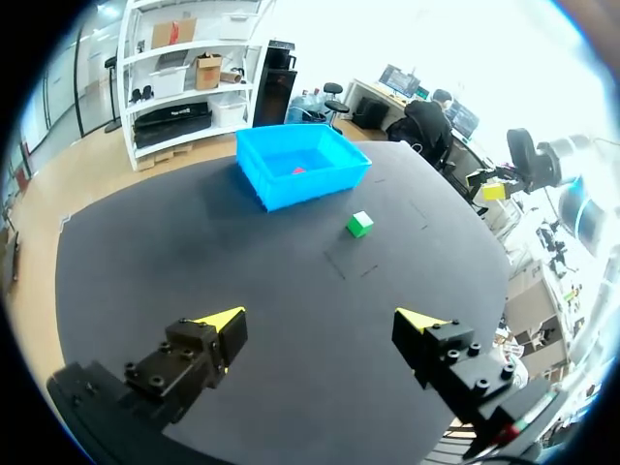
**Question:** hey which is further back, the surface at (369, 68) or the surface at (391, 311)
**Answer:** the surface at (369, 68)

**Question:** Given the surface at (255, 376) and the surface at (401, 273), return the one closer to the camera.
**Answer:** the surface at (255, 376)

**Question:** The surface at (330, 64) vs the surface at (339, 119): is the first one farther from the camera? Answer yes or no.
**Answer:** no

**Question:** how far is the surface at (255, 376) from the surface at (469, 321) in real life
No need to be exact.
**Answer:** about 0.40 metres

